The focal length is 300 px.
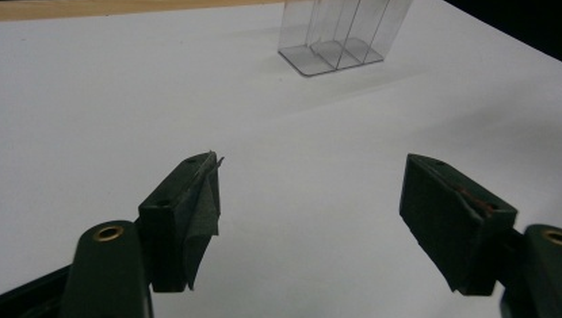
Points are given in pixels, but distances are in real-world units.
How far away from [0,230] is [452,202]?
0.215m

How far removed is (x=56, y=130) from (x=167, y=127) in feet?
0.246

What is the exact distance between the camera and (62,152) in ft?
0.652

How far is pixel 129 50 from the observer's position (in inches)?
11.41

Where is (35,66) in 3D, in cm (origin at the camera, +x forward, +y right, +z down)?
(25.1, -21.1, -7.9)

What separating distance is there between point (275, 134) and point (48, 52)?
22.3 cm

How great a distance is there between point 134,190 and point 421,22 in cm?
49.4

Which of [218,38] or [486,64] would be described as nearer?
[218,38]

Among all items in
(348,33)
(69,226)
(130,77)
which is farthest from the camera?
(348,33)

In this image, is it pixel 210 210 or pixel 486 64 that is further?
pixel 486 64

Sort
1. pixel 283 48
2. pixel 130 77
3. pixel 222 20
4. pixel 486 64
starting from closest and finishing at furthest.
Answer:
pixel 130 77 < pixel 283 48 < pixel 222 20 < pixel 486 64

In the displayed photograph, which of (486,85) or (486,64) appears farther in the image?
(486,64)

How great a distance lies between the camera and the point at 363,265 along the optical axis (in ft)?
0.594

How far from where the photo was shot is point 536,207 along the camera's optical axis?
24.1cm

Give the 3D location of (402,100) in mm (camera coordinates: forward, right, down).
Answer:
(313, 130, -62)

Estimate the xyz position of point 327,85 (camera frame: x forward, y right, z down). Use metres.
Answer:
(0.308, 0.048, -0.076)

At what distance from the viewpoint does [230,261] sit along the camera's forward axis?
0.169 meters

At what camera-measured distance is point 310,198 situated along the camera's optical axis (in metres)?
0.209

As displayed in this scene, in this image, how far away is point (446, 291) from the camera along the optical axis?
0.588 feet

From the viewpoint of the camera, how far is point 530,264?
0.059 meters

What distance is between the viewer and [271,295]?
0.527ft

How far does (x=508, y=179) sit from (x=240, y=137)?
23.9 cm

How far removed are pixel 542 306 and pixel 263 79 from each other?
0.274 meters
